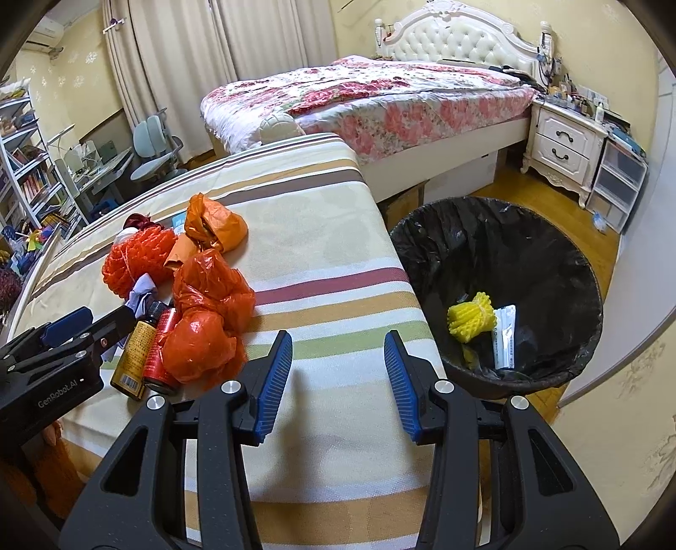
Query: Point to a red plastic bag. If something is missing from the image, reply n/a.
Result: 207,322
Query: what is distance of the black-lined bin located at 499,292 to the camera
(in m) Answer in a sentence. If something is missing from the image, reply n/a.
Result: Seen from the camera, the black-lined bin located at 499,292 lies at a depth of 0.328 m.
